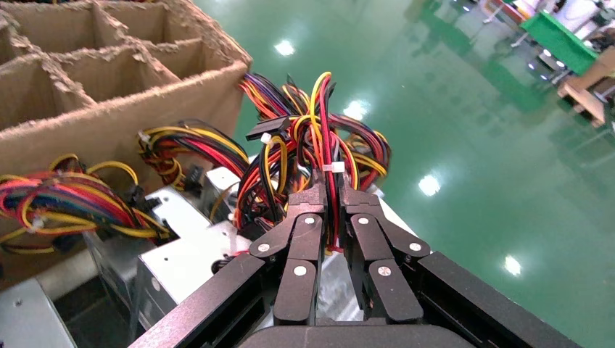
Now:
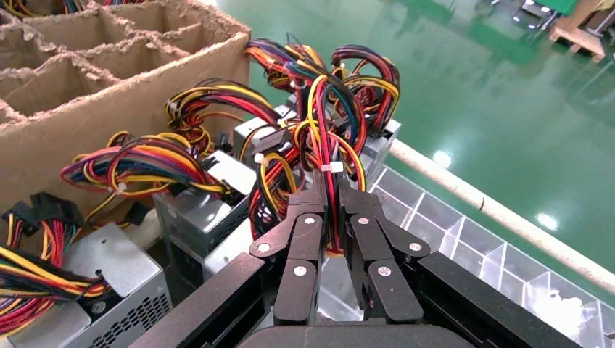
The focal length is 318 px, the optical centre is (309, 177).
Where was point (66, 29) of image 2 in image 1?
[49, 19]
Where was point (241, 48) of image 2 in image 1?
[236, 80]
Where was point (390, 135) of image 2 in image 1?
hidden
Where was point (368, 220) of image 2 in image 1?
on the gripper
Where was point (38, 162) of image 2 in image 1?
out of view
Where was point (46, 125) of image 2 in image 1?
out of view
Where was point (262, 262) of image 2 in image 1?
on the gripper
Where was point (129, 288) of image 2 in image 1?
out of view
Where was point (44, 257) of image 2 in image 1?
out of view
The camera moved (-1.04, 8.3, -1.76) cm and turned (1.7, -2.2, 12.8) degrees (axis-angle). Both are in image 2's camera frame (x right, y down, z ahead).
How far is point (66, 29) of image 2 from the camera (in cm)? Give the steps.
Same point in image 1: (49, 19)
Lens distortion: small
Without the rotation = (49, 19) rotated by (-1.7, 2.2, -12.8) degrees = (45, 92)
Disparity in y = 92 - 29 = 63 px
Pixels from centre = 92 - 177 = -85 px
Depth = (focal length * move down - pixels from centre * move ahead) / disparity = (318 * 8.3 - (-85) * (-1.76)) / 63 = (2639.4 - 149.6) / 63 = 2489.8 / 63 = 39.5 cm
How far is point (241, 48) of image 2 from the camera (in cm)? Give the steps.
Same point in image 1: (236, 80)
Lens distortion: small
Without the rotation = (236, 80) rotated by (-1.7, 2.2, -12.8) degrees = (231, 108)
Disparity in y = 108 - 48 = 60 px
Pixels from centre = 108 - 177 = -69 px
Depth = (focal length * move down - pixels from centre * move ahead) / disparity = (318 * 8.3 - (-69) * (-1.76)) / 60 = (2639.4 - 121.44) / 60 = 2517.96 / 60 = 42.0 cm
